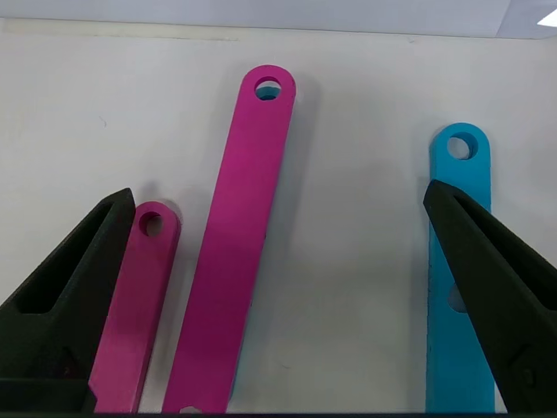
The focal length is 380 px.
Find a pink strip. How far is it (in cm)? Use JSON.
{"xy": [207, 355], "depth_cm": 12.0}
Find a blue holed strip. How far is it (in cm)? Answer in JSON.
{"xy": [459, 384], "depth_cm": 11.6}
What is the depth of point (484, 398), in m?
0.12
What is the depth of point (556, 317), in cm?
7.5
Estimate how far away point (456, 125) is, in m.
0.13
